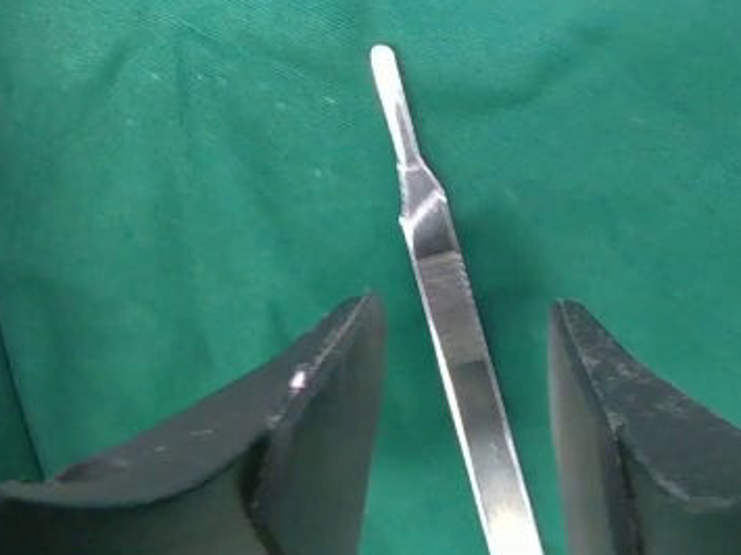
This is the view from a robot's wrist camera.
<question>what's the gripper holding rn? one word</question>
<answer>Nothing</answer>
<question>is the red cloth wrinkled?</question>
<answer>The cloth has some wrinkles, but it's green, not red.</answer>
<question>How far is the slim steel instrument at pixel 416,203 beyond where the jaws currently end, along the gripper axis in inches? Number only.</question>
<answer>0.9</answer>
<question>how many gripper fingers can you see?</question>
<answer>Two fingers</answer>
